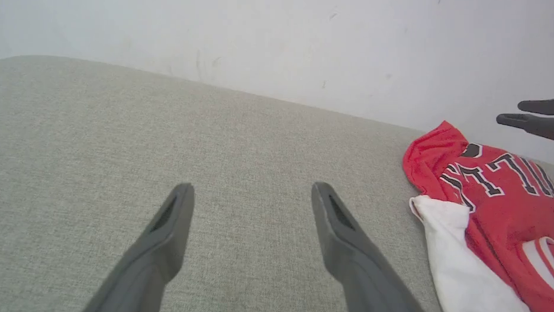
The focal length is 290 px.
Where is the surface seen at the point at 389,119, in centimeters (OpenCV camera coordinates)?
(26.4, -8.6, 69.5)

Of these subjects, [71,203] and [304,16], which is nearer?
[71,203]

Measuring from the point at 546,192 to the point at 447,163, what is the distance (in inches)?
3.71

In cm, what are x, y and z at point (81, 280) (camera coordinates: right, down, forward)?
(-12.2, 7.8, 17.0)

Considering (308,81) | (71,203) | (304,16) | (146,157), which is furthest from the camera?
(308,81)

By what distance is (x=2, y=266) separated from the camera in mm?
164

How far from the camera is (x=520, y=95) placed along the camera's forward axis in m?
0.663

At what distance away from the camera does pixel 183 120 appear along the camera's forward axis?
33.4 centimetres

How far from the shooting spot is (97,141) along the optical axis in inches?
10.63

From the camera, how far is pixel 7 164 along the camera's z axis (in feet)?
0.732

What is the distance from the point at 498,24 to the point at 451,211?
20.83 inches

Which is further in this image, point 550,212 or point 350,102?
point 350,102

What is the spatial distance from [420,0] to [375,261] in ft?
2.062

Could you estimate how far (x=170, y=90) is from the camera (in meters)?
0.401

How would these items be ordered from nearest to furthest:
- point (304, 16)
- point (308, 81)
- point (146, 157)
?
point (146, 157)
point (304, 16)
point (308, 81)

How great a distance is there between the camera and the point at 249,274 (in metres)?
0.198

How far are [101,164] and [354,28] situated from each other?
52.2 centimetres

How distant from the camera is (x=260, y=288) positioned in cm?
19.2

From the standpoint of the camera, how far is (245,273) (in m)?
0.197

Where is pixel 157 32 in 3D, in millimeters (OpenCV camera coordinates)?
(-240, -248, 580)

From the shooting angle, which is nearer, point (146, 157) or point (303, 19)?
point (146, 157)

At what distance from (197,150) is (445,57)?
1.882 ft

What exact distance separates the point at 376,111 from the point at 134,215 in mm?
597
